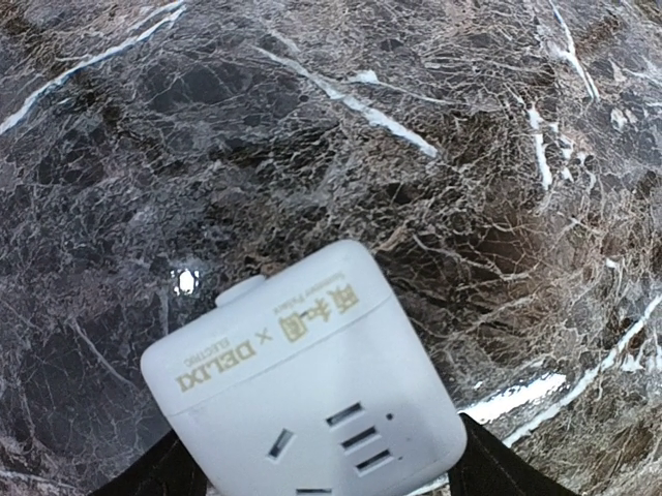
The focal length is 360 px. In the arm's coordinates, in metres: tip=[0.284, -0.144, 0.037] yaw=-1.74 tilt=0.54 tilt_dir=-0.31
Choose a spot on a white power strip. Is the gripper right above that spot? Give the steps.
White power strip: pixel (302, 388)
Where the gripper would land: (331, 437)
Gap right in the image ≈ -0.008 m
Gap up in the image ≈ 0.024 m
Image right, in the arm's axes = (cos(yaw), sin(yaw)) = (cos(-1.74), sin(-1.74)) = (-0.168, -0.986)
Image up, in the arm's axes = (-sin(yaw), cos(yaw)) = (0.986, -0.168)
Move = gap right * image right + gap up * image up = -0.008 * (-0.168, -0.986) + 0.024 * (0.986, -0.168) = (0.025, 0.004) m
New position = tip + move = (0.284, -0.144) + (0.025, 0.004) = (0.309, -0.140) m
Distance to move = sqrt(0.025^2 + 0.004^2) = 0.025 m
Lined up (within 0.02 m)? 0.025 >= 0.02, so no
